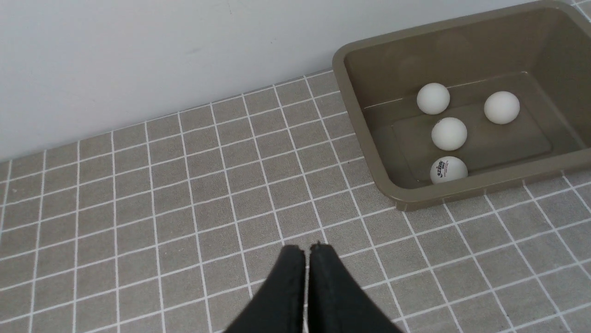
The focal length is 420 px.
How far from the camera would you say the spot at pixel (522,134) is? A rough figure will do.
0.52 meters
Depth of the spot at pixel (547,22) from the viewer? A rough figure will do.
0.52 meters
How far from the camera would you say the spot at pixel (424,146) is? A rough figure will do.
0.52 meters
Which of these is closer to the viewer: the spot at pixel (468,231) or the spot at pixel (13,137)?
The spot at pixel (468,231)
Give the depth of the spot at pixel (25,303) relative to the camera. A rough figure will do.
0.46 meters
